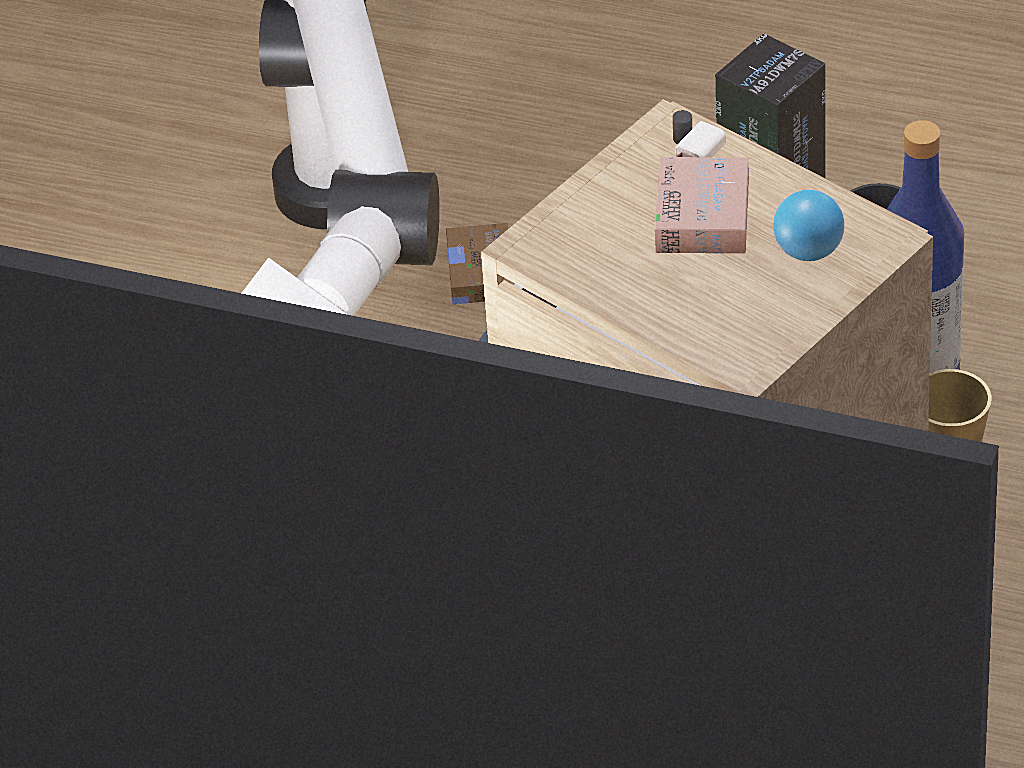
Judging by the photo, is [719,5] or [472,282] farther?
[719,5]

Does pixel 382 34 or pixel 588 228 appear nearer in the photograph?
pixel 588 228

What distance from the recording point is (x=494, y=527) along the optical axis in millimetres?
3056

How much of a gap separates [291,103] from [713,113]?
425mm

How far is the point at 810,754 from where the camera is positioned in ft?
10.231

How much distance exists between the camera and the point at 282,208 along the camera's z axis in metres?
3.904

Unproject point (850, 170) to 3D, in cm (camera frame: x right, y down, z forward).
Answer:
(31.8, -20.1, 391.7)

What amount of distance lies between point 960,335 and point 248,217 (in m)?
0.701

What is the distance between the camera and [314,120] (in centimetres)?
382.6

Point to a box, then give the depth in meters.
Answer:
(702, 205), 3.338 meters

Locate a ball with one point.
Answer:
(808, 225)

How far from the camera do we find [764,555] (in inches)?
117.31

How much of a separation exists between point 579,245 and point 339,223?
0.340 m

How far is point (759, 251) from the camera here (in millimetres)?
3336

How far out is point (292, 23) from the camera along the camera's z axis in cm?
376.5

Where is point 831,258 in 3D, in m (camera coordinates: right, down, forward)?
(0.255, -0.100, 3.325)

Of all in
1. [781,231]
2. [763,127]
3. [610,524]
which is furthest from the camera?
[763,127]

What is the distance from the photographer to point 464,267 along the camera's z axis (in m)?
3.817

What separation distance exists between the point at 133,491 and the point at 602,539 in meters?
0.381
